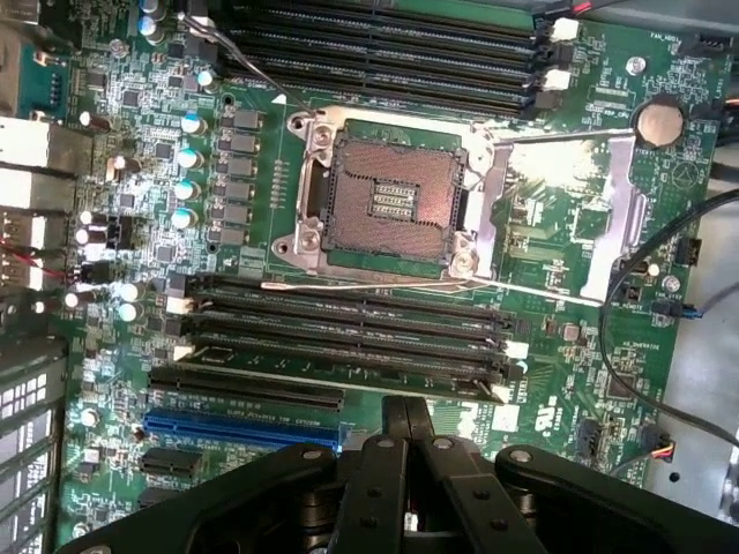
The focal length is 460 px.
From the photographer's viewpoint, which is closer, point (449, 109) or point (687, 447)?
point (449, 109)

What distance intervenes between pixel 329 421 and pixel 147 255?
0.116 meters

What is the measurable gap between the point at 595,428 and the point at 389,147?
0.537ft

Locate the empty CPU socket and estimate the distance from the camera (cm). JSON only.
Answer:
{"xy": [388, 195], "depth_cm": 20.5}

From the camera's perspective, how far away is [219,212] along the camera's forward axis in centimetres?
20.6

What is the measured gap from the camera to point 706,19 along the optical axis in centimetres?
18.8

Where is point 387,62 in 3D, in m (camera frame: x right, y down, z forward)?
(0.008, -0.096, 0.198)

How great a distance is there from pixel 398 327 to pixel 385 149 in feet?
0.264

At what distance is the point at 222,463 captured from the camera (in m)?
0.220

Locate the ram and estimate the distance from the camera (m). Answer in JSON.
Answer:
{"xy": [336, 369], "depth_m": 0.200}

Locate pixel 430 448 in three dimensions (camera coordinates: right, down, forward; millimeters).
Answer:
(15, 40, 109)

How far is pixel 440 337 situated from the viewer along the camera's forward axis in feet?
0.688

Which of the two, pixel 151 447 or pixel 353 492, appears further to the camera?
pixel 151 447

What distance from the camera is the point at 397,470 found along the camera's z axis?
96mm

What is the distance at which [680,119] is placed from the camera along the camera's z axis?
7.89 inches

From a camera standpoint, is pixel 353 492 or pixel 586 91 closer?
pixel 353 492

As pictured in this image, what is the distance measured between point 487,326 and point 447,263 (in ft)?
0.115

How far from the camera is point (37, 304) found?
0.648ft

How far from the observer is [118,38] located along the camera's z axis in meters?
0.199
